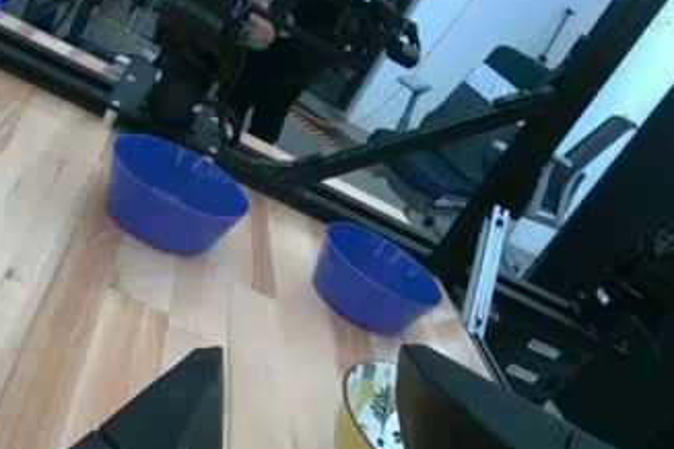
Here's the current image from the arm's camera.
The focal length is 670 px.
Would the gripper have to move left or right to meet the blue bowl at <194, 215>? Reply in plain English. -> Pretty sure it's left.
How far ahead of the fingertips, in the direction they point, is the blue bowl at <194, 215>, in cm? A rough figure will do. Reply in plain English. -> Around 38cm forward.
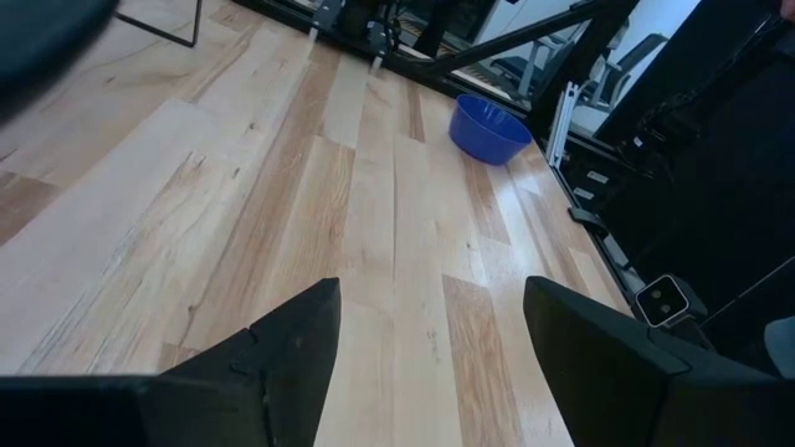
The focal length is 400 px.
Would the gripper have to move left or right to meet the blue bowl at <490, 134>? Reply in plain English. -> Pretty sure it's right.
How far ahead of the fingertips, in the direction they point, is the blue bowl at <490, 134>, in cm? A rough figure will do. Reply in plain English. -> Around 43cm forward.
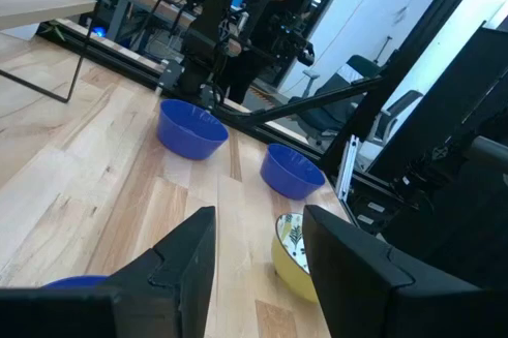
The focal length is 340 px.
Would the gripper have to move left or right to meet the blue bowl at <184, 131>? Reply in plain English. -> Pretty sure it's left.
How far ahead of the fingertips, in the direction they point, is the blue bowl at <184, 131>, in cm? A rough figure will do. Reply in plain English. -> Around 38cm forward.
